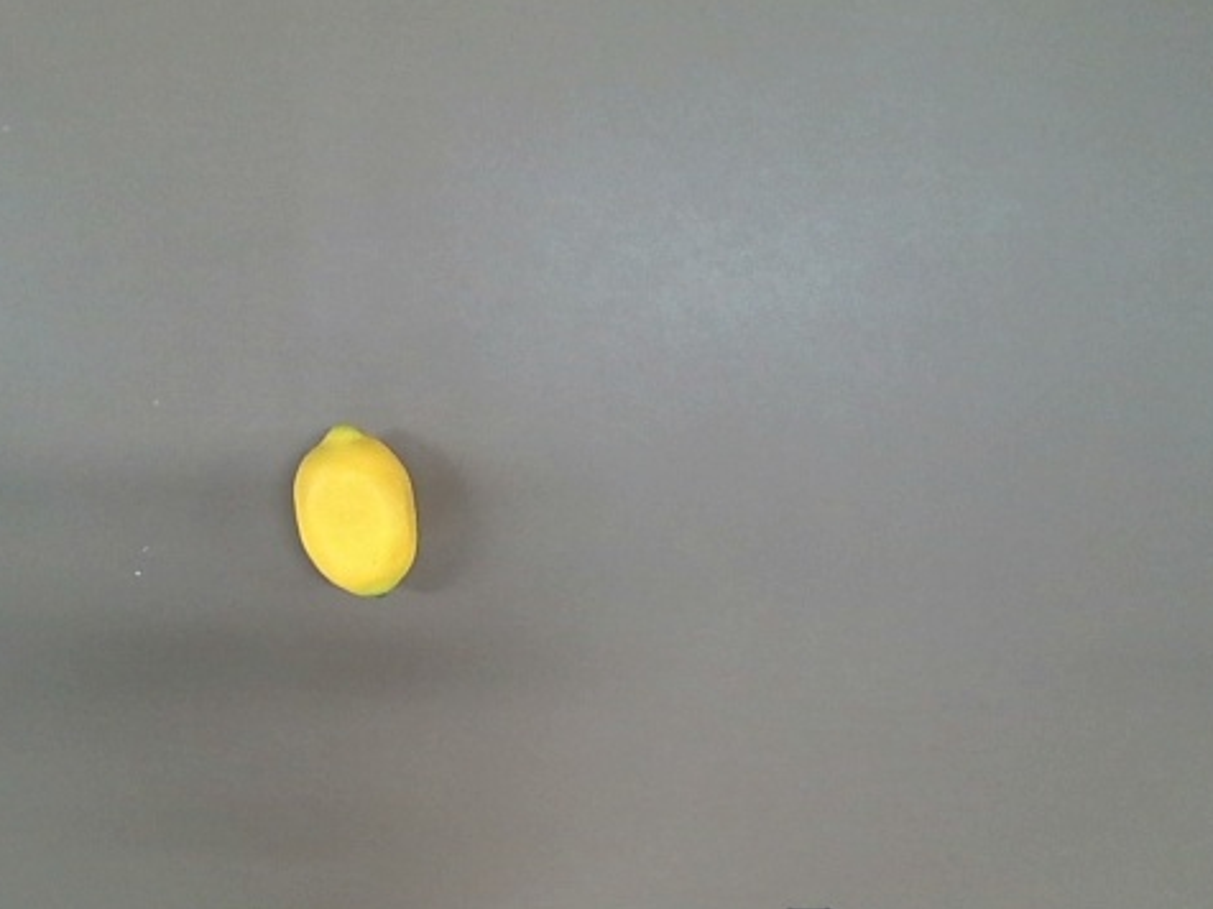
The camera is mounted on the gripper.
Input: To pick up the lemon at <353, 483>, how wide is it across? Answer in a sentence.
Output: In reality, the lemon at <353, 483> is 6.1cm wide.
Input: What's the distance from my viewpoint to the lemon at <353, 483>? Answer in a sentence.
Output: In camera coordinates, the lemon at <353, 483> has a depth of 50.1cm.
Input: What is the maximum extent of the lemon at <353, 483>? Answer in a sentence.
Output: In real life, the lemon at <353, 483> is about 9.1cm long.
